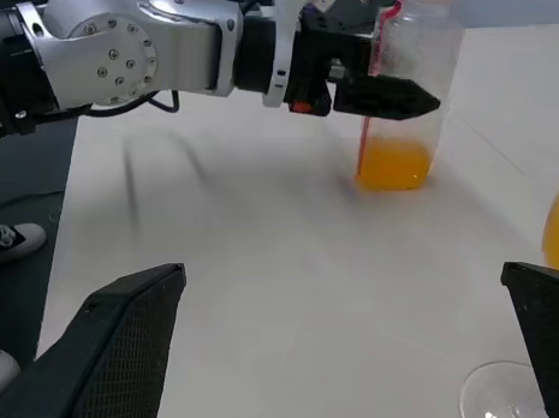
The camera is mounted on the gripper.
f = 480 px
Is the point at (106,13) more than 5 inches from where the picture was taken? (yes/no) yes
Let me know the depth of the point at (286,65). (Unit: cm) The depth is 32.2 centimeters.
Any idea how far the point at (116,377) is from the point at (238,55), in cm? Close to 28.7 centimeters.
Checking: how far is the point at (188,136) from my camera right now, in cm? About 45.4 centimeters from the camera.
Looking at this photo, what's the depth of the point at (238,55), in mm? The depth is 325 millimeters.
